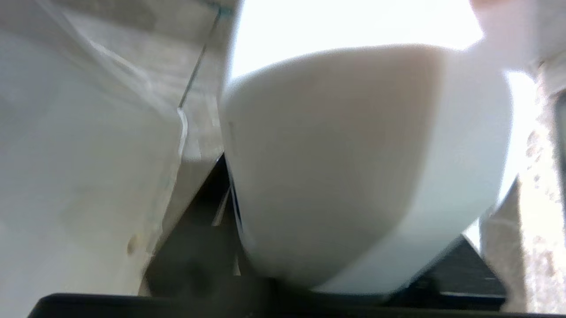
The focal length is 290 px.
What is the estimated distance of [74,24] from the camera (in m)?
0.31

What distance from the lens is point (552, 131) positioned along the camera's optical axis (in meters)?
0.25

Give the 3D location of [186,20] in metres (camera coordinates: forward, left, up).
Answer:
(0.337, 0.117, 0.165)

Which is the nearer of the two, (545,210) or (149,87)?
(545,210)

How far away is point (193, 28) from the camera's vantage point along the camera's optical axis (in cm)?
33.5

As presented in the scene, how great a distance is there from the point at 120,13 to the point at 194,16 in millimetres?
83

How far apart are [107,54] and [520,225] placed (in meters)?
0.43

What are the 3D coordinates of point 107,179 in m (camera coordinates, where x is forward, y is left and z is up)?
(0.261, 0.164, -0.018)

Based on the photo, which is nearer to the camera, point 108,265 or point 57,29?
point 108,265

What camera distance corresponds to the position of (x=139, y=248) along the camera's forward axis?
0.25 meters

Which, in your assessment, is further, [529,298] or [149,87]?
[149,87]

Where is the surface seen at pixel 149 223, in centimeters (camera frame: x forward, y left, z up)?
(25.8, 12.3, -5.8)

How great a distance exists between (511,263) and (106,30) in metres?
0.46

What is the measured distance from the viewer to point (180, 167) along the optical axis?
0.937ft

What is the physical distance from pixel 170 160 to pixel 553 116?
358 millimetres

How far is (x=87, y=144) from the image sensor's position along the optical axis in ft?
0.87

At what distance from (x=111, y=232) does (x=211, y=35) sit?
23.7 centimetres

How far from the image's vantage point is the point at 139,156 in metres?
0.28

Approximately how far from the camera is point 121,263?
0.24 metres

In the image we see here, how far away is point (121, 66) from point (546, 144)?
41.9 centimetres

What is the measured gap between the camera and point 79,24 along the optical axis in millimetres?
314
